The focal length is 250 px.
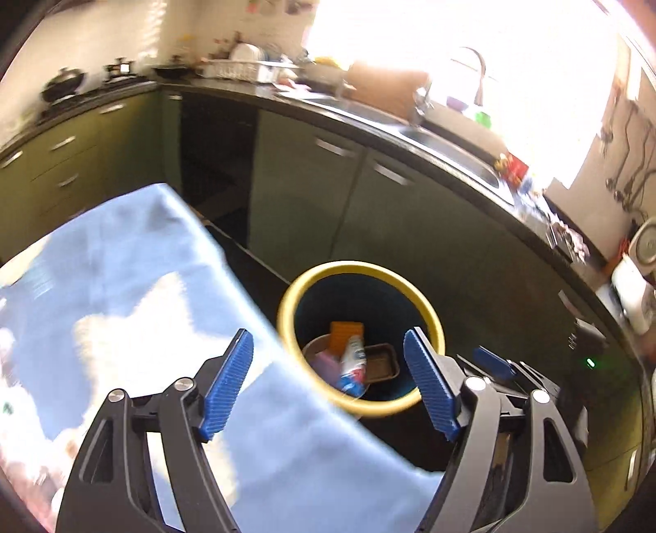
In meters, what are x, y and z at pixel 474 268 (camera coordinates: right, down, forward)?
(0.391, -0.005, 0.581)

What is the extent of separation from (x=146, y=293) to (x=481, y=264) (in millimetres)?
685

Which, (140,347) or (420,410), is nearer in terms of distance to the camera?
(140,347)

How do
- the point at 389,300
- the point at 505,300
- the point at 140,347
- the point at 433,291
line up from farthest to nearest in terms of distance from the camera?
the point at 433,291, the point at 505,300, the point at 389,300, the point at 140,347

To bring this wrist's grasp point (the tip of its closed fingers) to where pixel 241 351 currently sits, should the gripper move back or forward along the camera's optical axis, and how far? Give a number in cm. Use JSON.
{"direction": "back", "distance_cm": 3.3}

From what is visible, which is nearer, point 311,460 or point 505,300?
point 311,460

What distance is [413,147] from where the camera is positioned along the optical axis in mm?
537

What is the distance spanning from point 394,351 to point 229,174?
0.924 m

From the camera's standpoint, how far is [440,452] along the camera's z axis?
2.309 feet

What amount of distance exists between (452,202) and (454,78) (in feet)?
2.321

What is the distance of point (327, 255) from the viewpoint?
87.2 centimetres

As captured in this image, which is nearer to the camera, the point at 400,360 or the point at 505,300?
the point at 400,360

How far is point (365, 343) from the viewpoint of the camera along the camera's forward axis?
1.513 feet

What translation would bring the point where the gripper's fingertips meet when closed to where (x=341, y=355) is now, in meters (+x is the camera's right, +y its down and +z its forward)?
(0.028, 0.115, 0.297)

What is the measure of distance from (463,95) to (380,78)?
370 mm

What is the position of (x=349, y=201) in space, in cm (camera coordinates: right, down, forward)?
(6.8, -19.6, 70.5)

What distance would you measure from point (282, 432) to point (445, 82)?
1213 millimetres

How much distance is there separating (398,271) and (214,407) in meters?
0.713

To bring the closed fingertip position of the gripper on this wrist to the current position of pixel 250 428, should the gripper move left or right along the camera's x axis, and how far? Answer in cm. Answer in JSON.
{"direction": "left", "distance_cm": 5.8}

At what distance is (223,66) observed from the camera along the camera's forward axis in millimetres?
904

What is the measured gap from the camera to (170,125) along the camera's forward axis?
39.71 inches

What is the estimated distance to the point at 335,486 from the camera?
14.1 cm

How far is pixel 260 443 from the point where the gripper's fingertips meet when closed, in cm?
11.2

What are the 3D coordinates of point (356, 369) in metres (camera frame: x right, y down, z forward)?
(0.048, 0.152, 0.364)

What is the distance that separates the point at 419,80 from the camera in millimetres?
785

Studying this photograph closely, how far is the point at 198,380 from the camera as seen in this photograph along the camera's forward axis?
0.073 metres

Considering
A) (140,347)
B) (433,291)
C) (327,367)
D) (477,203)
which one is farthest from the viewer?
(433,291)
